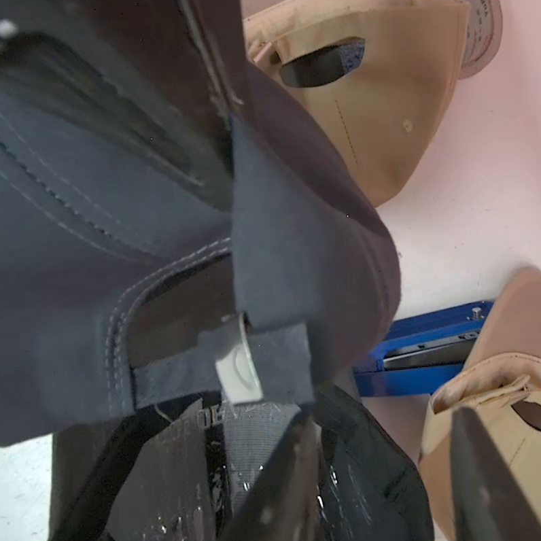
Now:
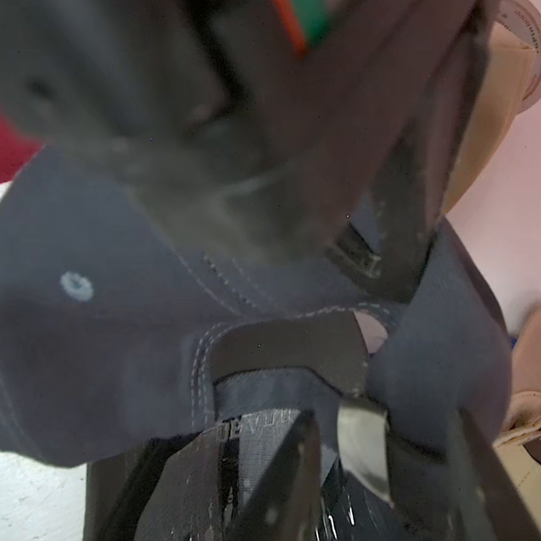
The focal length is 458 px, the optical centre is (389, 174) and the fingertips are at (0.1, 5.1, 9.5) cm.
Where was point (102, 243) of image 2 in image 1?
out of view
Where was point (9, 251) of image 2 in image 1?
out of view
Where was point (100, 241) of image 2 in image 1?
out of view
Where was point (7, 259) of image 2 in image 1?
out of view
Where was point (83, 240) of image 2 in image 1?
out of view
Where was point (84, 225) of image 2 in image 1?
out of view
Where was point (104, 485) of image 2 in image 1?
[68, 464]
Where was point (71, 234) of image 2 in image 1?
out of view
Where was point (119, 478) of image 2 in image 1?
[83, 457]
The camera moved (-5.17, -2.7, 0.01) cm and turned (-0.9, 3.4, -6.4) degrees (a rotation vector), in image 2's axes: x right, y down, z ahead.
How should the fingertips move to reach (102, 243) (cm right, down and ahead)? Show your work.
Match in image 1: out of view, so can't triangulate
Depth: about 11.8 cm
Right of the camera = (x - centre x) * depth / focal length = (102 - 389) * 11.8 / 458 = -7.4 cm
Down from the camera = (y - centre y) * depth / focal length = (243 - 174) * 11.8 / 458 = 1.8 cm
Offset = (right, down, depth) - fingertips = (-7.4, 1.8, 11.8) - (0.1, 5.1, 9.5) = (-7.5, -3.3, 2.3) cm
Would the fingertips close on that exact spot? no
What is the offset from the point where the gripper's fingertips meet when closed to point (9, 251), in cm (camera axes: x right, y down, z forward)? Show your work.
Match in image 1: out of view, so can't triangulate
Depth: about 12.5 cm
Right of the camera = (x - centre x) * depth / focal length = (9 - 389) * 12.5 / 458 = -10.4 cm
Down from the camera = (y - centre y) * depth / focal length = (251 - 174) * 12.5 / 458 = 2.1 cm
Offset = (right, down, depth) - fingertips = (-10.4, 2.1, 12.5) - (0.1, 5.1, 9.5) = (-10.5, -3.0, 3.0) cm
Would the fingertips close on that exact spot? no
